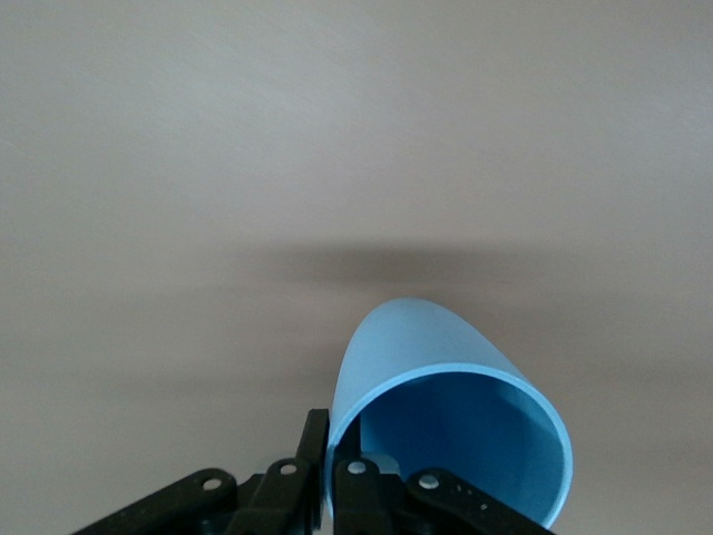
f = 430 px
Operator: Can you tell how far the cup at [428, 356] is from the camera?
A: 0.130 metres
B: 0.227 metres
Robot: A
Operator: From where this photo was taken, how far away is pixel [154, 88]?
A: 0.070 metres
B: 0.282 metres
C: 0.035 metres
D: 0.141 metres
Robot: B
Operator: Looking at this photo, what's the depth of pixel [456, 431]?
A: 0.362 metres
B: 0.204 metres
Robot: B
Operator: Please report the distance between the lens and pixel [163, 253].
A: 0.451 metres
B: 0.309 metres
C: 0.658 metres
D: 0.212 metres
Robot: B
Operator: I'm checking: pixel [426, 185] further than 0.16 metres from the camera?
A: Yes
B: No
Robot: A
